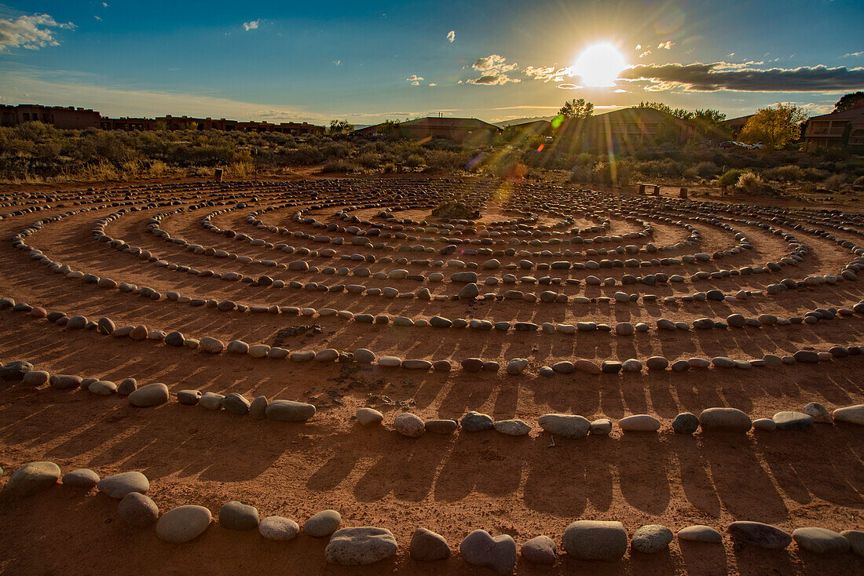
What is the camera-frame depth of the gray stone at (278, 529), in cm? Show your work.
Edge pixels: (258, 525), (299, 531)
Actual size across the line of sight ≈ 23.8 cm
Apparent size = sqrt((299 - 258)^2 + (531 - 525)^2) = 41 px
Focal length ≈ 510 px
Distance from the camera = focal length * actual size / apparent size = 510 * 23.8 / 41 = 296.0 cm
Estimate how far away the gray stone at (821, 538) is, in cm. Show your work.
Edge pixels: (794, 540), (847, 540)
Actual size across the line of sight ≈ 29.6 cm
Apparent size = 847 - 794 = 53 px
Distance from the camera = focal length * actual size / apparent size = 510 * 29.6 / 53 = 284.8 cm
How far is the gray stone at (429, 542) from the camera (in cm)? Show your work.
Edge pixels: (409, 548), (449, 548)
Actual size across the line of sight ≈ 22.1 cm
Apparent size = 449 - 409 = 40 px
Distance from the camera = focal length * actual size / apparent size = 510 * 22.1 / 40 = 281.8 cm
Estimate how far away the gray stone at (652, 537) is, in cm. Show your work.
Edge pixels: (631, 538), (673, 538)
Actual size across the line of sight ≈ 23.4 cm
Apparent size = 673 - 631 = 42 px
Distance from the camera = focal length * actual size / apparent size = 510 * 23.4 / 42 = 284.1 cm
